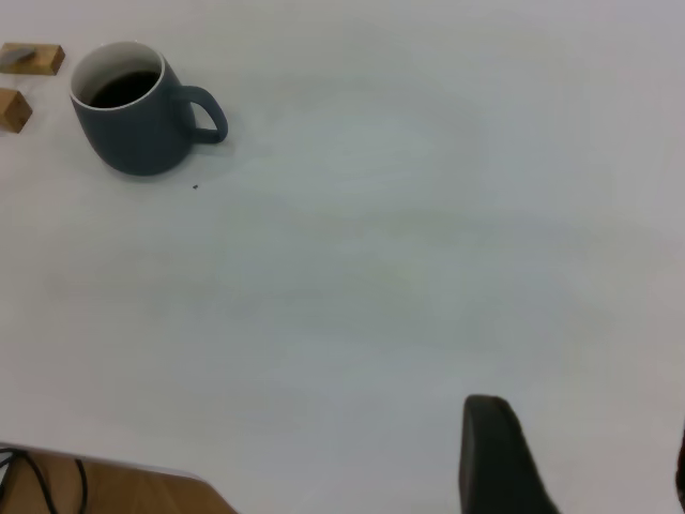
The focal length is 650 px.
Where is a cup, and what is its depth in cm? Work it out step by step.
Location: (134, 134)
Edges: (85, 135), (180, 83)
Size in the image = sqrt((180 - 85)^2 + (135 - 83)^2) = 108 px
True size ≈ 9.5 cm
Depth = focal length * true size / size in the image = 650 * 9.5 / 108 = 57.2 cm
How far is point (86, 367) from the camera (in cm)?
51.5
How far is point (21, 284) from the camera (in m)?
0.56
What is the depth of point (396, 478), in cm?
46.4
